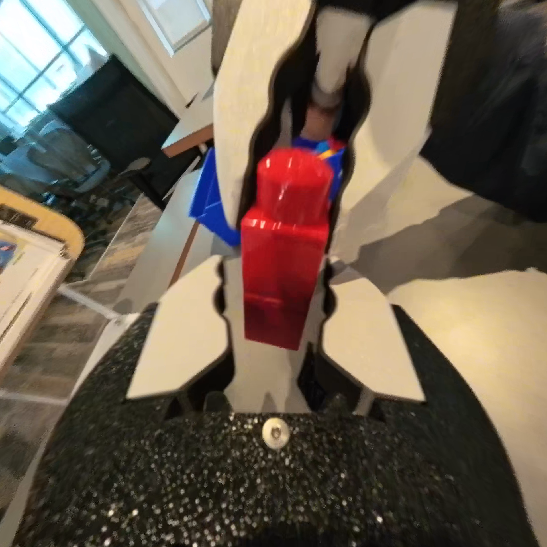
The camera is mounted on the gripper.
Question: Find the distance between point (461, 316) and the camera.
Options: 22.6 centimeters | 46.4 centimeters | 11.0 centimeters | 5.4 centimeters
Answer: 22.6 centimeters

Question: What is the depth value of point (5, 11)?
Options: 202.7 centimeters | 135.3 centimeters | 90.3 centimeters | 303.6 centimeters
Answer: 303.6 centimeters

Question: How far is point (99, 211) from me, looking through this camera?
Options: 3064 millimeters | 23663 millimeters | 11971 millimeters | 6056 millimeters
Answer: 3064 millimeters

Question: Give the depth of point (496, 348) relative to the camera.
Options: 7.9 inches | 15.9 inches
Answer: 7.9 inches

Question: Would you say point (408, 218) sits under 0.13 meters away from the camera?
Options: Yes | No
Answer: No

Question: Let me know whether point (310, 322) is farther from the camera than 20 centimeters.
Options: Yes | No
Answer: Yes

